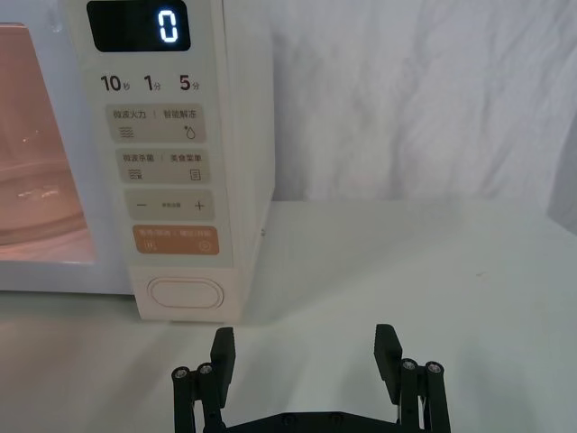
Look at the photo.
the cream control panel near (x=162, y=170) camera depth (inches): 9
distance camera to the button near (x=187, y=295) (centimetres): 27
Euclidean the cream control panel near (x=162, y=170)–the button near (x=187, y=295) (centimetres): 10
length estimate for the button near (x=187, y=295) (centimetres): 6
